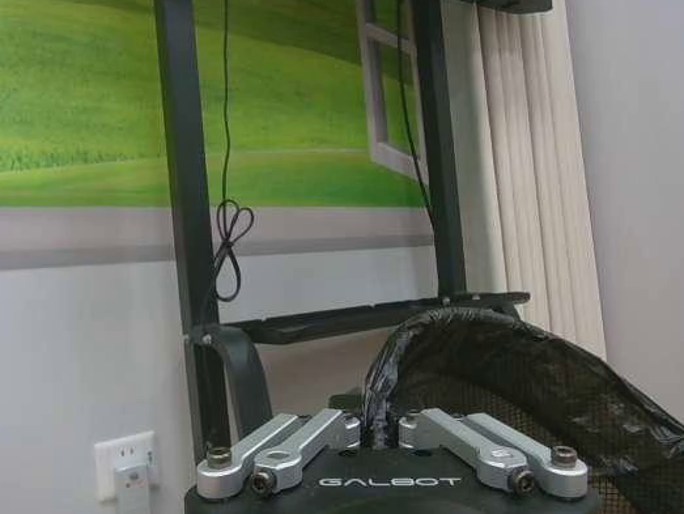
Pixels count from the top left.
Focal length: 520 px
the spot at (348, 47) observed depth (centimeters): 106.1
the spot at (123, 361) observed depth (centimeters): 76.1
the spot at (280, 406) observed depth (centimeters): 88.6
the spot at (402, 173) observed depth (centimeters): 111.2
